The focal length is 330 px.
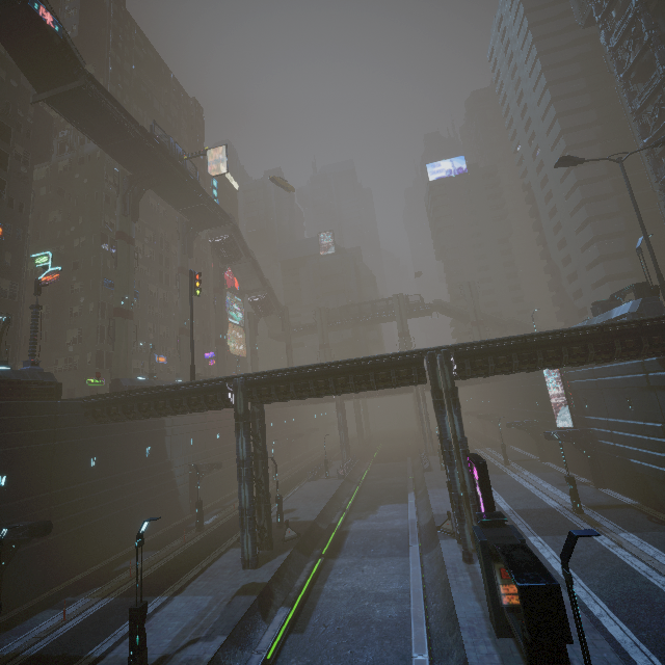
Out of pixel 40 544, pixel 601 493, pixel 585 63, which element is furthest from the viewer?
pixel 585 63

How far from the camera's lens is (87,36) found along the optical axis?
46.1m

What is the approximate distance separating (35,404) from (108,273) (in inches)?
959

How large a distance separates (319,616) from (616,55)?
186 feet

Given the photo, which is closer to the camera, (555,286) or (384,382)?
(384,382)

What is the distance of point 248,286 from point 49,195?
29923mm

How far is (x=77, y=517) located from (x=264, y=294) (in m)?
45.6

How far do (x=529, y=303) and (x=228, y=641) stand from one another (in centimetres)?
8036

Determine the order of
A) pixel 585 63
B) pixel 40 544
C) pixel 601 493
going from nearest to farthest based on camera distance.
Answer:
pixel 40 544 → pixel 601 493 → pixel 585 63

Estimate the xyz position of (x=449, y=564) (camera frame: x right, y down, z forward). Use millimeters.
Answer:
(6570, 13052, 18688)

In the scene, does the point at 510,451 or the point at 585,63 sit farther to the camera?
the point at 585,63

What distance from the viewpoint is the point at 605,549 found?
725 inches

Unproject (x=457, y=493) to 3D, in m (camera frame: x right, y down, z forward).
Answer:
(7.24, 9.29, 19.23)

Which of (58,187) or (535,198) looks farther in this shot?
(535,198)

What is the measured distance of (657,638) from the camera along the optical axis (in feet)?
39.1

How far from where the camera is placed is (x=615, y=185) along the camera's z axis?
47.9 meters

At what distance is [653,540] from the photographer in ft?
61.4

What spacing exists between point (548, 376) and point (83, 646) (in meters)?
41.6

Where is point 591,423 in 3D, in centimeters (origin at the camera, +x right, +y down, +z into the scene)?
(2245, 787, 2880)

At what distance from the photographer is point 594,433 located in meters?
28.6

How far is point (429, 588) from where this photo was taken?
60.2 feet

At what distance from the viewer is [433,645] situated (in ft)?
46.6

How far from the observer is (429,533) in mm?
24969
